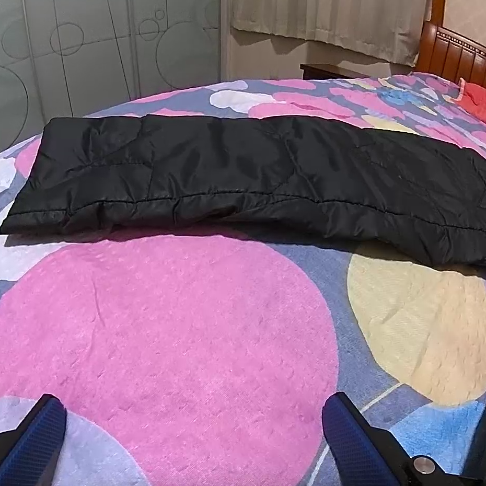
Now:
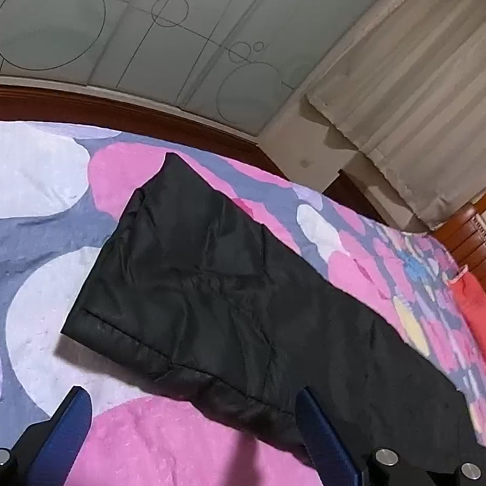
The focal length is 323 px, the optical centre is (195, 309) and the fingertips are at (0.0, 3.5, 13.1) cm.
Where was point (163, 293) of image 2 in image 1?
[64, 184]
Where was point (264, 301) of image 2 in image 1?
[145, 149]
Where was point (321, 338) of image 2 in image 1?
[214, 147]
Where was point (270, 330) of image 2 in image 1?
[153, 160]
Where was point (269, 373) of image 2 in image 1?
[154, 183]
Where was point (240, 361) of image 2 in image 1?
[123, 187]
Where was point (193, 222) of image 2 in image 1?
[77, 140]
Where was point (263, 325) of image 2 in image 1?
[144, 161]
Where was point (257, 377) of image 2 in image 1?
[142, 189]
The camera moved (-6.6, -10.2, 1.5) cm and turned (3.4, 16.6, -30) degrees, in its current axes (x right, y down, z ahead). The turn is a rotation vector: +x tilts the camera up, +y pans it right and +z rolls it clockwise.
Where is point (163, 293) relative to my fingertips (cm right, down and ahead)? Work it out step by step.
Match in image 1: (64, 184)
Lens distortion: too large to triangulate
Depth: about 13.9 cm
Right of the camera = (x - centre x) * depth / focal length = (163 - 195) * 13.9 / 323 = -1.4 cm
Down from the camera = (y - centre y) * depth / focal length = (293 - 309) * 13.9 / 323 = -0.7 cm
Offset = (right, down, depth) - fingertips = (-1.4, -0.7, 13.9) - (0.0, 3.5, 13.1) = (-1.4, -4.2, 0.8) cm
Is that point where the fingertips would close? no
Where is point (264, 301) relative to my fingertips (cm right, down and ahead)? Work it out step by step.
Match in image 1: (145, 149)
Lens distortion: too large to triangulate
Depth: about 16.8 cm
Right of the camera = (x - centre x) * depth / focal length = (264 - 195) * 16.8 / 323 = 3.6 cm
Down from the camera = (y - centre y) * depth / focal length = (301 - 309) * 16.8 / 323 = -0.4 cm
Offset = (right, down, depth) - fingertips = (3.6, -0.4, 16.8) - (0.0, 3.5, 13.1) = (3.6, -3.9, 3.7) cm
Is that point where the fingertips would close? no
